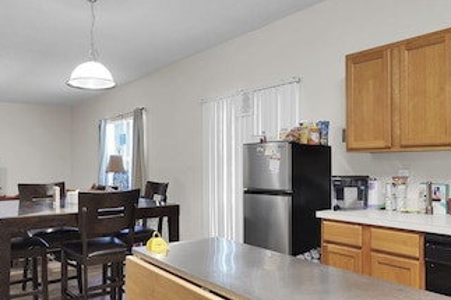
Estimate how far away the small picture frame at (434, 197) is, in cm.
281.8
